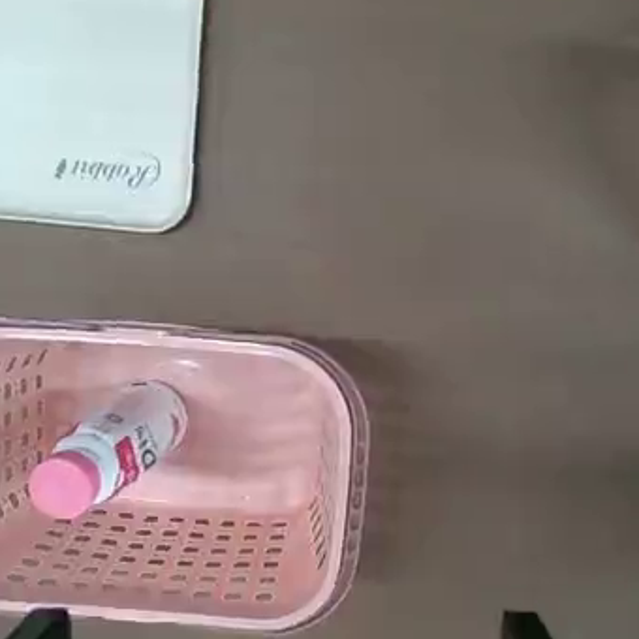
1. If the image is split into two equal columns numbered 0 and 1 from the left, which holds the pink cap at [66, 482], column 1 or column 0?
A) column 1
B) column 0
B)
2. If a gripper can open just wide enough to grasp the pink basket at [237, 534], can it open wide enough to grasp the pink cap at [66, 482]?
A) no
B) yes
B)
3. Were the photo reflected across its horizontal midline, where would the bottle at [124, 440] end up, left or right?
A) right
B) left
B)
